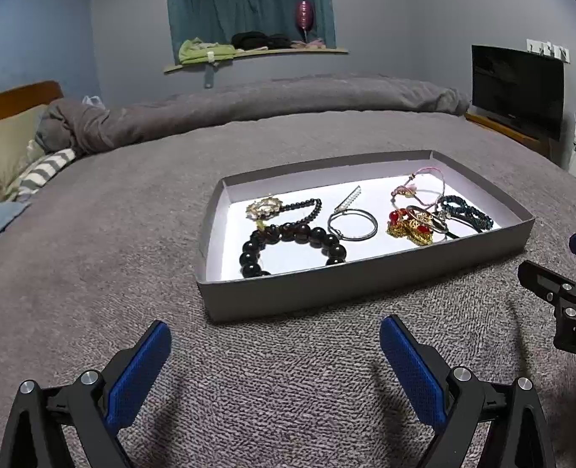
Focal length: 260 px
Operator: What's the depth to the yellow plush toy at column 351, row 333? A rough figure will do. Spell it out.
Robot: not in view
